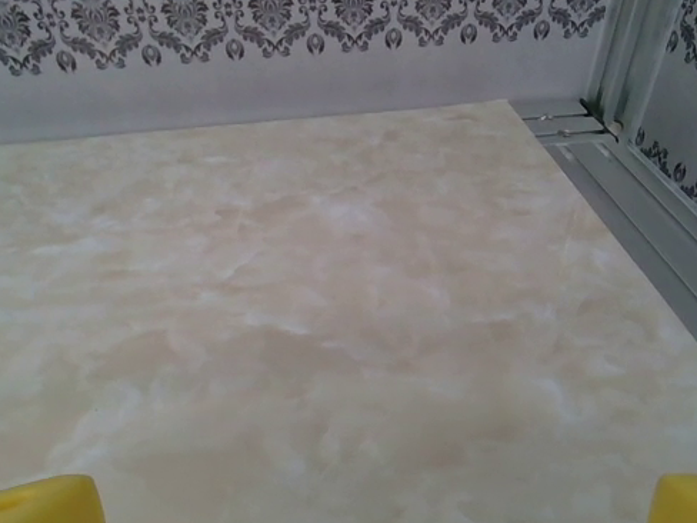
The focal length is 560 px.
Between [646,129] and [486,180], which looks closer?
[486,180]

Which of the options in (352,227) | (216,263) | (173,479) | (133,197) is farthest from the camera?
(133,197)

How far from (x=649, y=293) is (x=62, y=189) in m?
0.335

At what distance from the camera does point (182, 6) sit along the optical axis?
0.379 m

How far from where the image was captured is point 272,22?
394 millimetres

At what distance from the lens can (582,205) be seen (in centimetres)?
33.1

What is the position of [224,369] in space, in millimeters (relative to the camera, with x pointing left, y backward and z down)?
(53, -241, 46)

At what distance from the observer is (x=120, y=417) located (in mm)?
223

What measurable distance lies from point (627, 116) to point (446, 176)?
180mm

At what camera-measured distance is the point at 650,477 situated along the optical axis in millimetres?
199

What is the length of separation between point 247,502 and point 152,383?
2.75 inches

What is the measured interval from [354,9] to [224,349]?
269 millimetres

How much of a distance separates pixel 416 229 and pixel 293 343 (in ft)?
0.344

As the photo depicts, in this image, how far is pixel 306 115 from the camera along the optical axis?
43.3 centimetres

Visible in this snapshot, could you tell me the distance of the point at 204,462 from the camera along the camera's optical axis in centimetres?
20.8

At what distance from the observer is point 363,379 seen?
0.775 ft

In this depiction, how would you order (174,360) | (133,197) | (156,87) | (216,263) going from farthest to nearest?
(156,87) > (133,197) > (216,263) > (174,360)

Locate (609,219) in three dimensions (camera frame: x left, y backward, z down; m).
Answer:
(-0.156, -0.329, -0.025)

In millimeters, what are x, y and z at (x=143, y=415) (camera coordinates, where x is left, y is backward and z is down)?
(82, -224, 61)

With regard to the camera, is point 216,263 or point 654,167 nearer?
point 216,263

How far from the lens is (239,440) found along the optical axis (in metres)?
0.214

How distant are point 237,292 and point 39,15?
0.240 meters

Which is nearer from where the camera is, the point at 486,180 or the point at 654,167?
the point at 486,180
